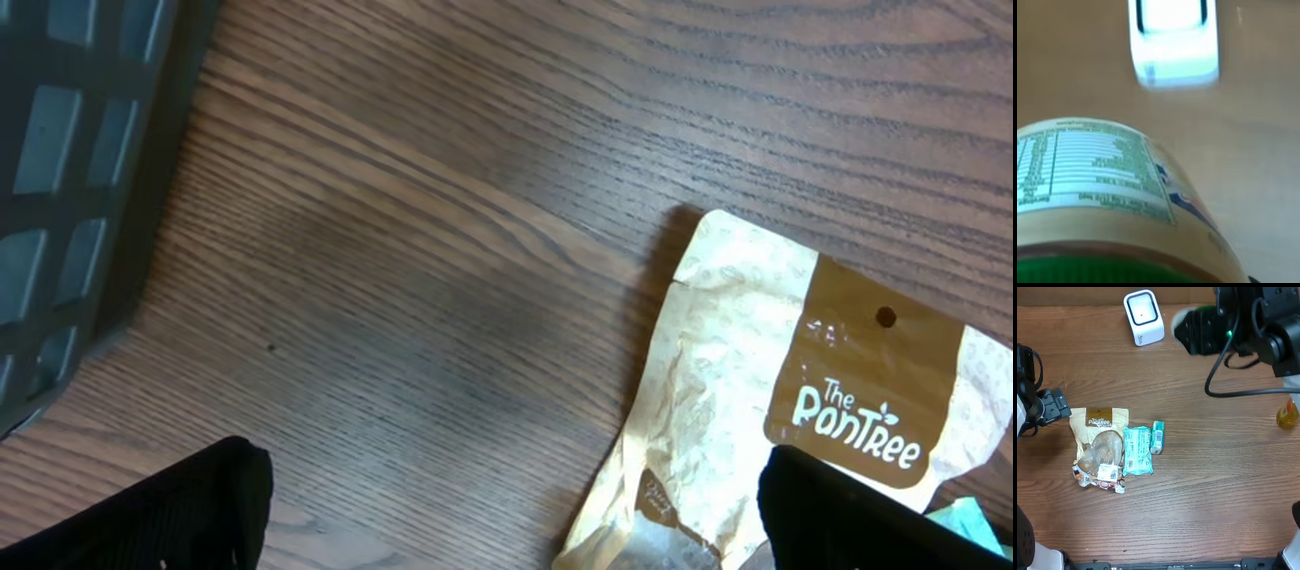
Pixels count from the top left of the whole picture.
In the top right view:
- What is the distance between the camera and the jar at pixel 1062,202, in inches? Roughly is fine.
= 3
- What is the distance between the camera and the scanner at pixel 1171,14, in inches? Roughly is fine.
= 18
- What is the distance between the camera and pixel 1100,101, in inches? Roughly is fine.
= 20
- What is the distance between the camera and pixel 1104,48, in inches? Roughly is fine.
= 21
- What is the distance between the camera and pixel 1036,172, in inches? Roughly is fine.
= 3
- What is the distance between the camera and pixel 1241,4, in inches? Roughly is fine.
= 20
